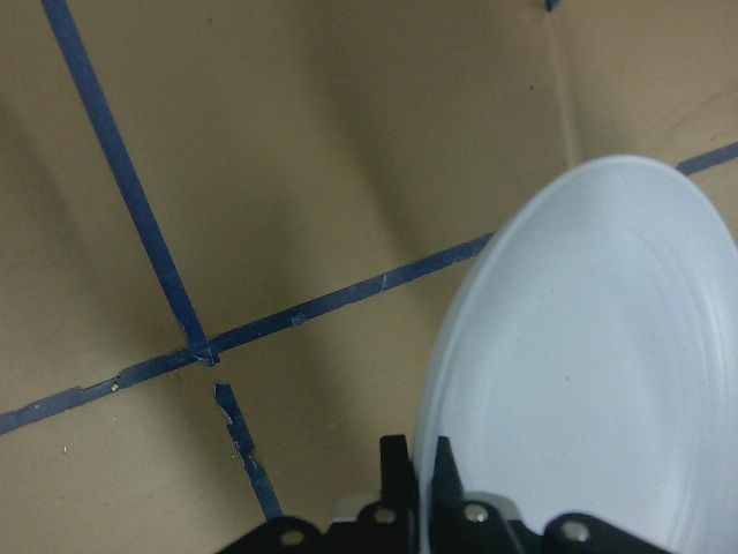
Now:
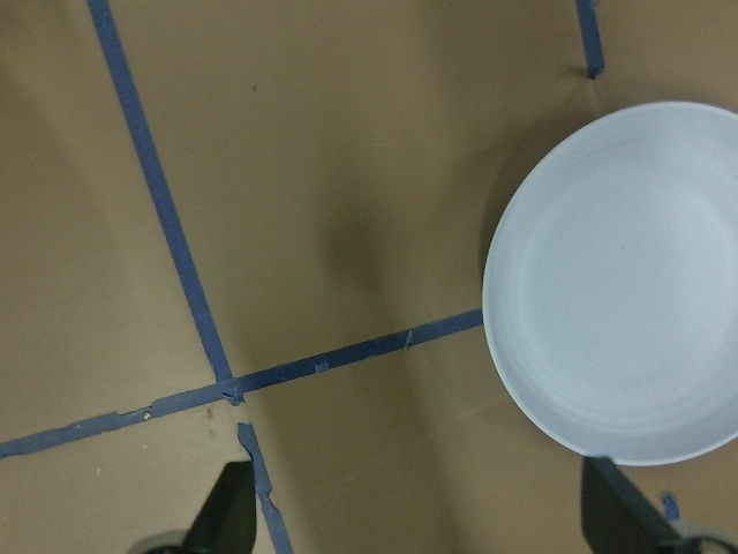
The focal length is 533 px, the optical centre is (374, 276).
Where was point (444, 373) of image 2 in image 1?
[419, 315]
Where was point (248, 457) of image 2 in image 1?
[227, 418]
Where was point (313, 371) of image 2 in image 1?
[289, 324]
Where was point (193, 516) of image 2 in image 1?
[172, 484]
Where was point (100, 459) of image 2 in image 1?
[66, 438]
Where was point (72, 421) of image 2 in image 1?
[28, 402]
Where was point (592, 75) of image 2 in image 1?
[549, 7]
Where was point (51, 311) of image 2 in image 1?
out of view
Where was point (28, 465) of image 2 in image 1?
out of view
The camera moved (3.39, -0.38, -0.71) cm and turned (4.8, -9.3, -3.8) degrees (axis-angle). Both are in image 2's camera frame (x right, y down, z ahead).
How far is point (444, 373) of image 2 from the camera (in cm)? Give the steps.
In image 1: (419, 315)
Lens distortion: small
With the camera's turn undone = (419, 315) rotated by (-4.8, 9.3, 3.8) degrees = (505, 368)
Disparity in x = 505 - 444 = 61 px
Pixels from centre = 505 - 374 = 131 px
Depth = (focal length * move right - pixels from centre * move ahead) / disparity = (533 * 3.39 - 131 * (-0.71)) / 61 = (1806.87 - (-93.01)) / 61 = 1899.88 / 61 = 31.1 cm
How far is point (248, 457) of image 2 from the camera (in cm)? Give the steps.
In image 1: (227, 418)
Lens distortion: small
With the camera's turn undone = (227, 418) rotated by (-4.8, 9.3, 3.8) degrees = (304, 454)
Disparity in x = 304 - 248 = 56 px
Pixels from centre = 304 - 374 = -70 px
Depth = (focal length * move right - pixels from centre * move ahead) / disparity = (533 * 3.39 - (-70) * (-0.71)) / 56 = (1806.87 - 49.7) / 56 = 1757.17 / 56 = 31.4 cm
